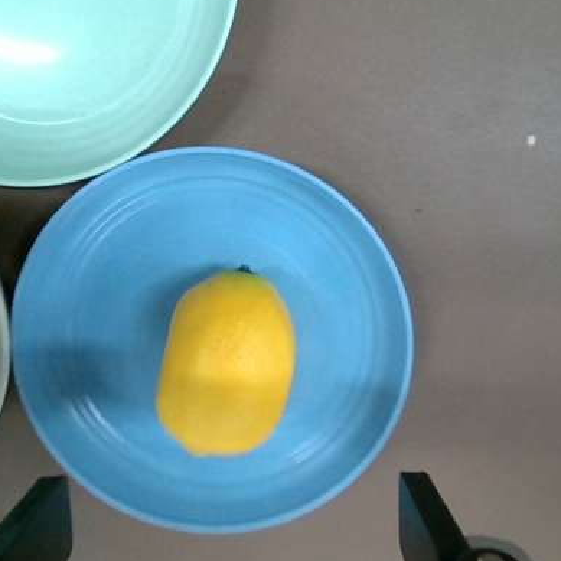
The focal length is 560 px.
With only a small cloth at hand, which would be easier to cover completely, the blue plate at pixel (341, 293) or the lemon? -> the lemon
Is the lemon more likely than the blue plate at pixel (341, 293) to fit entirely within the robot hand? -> yes
